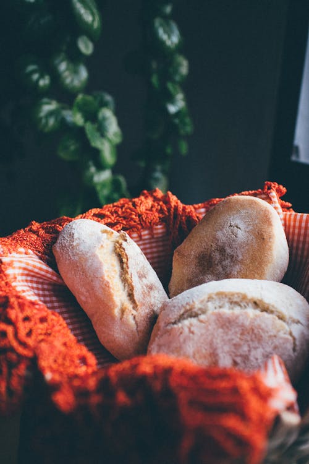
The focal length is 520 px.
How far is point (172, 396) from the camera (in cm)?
29.2
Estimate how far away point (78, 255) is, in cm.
44.8
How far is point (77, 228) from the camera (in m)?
0.47
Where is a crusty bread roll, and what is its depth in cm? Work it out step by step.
Position in the image: (110, 284)
Edge pixels: (75, 220), (145, 350)
Span in the image = √((145 - 75)² + (350 - 220)²) = 148 px
Real span ≈ 12.5 cm
Depth = focal length × real span / span in the image = 520 × 12.5 / 148 = 43.9 cm
